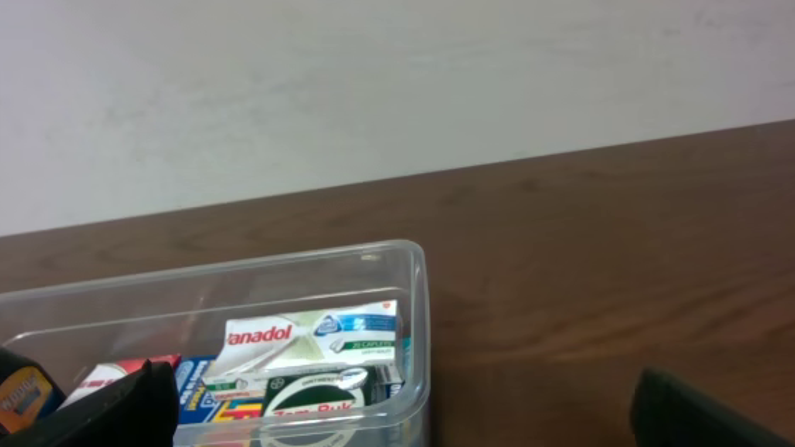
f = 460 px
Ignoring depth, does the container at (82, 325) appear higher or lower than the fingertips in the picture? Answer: higher
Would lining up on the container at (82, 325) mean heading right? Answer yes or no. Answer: no
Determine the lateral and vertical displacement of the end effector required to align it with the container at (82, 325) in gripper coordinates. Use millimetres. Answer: left by 240 mm, down by 131 mm
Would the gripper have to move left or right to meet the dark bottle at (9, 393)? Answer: left
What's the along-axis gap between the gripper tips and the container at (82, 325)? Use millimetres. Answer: 206 mm
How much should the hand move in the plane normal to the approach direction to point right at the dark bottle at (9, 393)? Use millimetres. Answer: left by 271 mm, down by 158 mm
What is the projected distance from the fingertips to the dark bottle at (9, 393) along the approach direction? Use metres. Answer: 0.164 m
